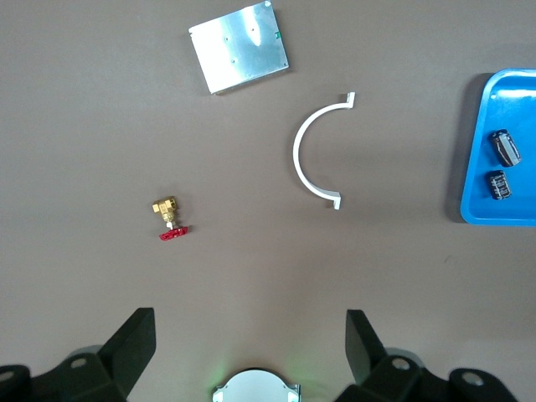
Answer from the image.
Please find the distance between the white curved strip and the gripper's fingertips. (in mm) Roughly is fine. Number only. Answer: 433
